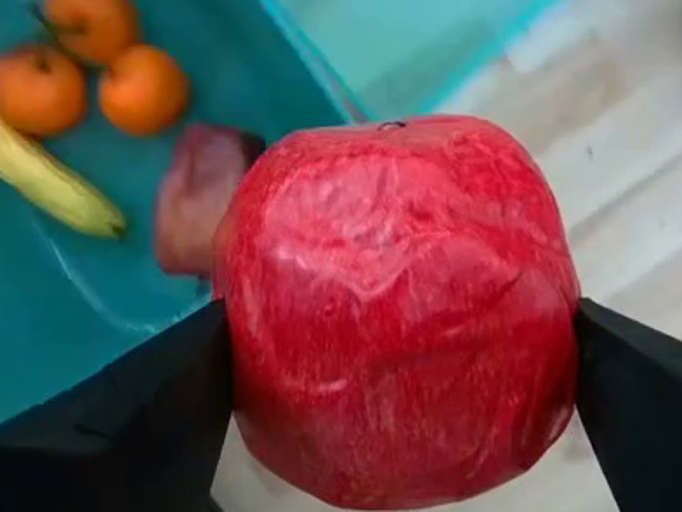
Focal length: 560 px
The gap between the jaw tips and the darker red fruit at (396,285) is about 1.1in.
